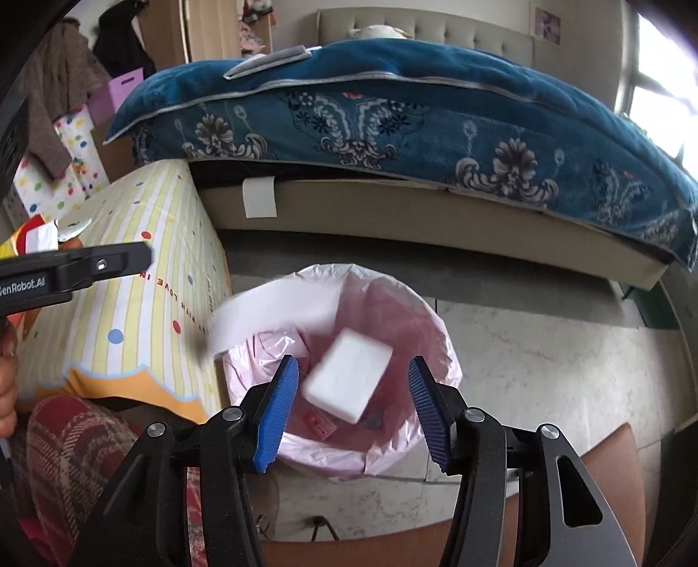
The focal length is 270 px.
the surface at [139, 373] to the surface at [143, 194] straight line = 30 centimetres
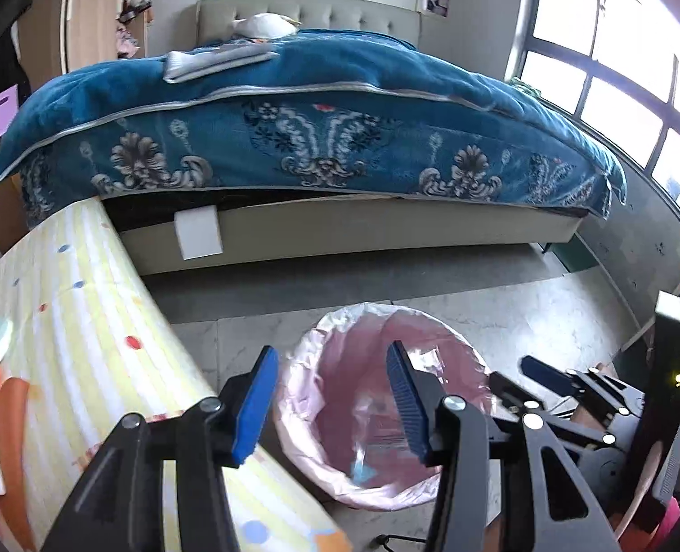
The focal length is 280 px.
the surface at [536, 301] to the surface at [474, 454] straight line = 101 centimetres
